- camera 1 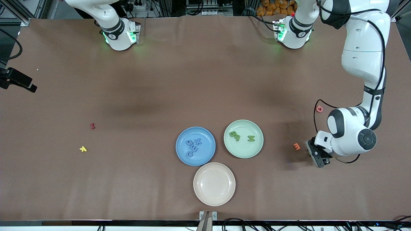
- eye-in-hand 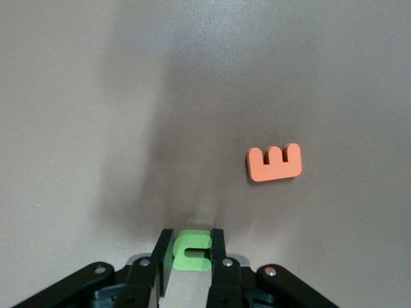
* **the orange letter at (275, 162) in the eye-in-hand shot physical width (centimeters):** 2.0
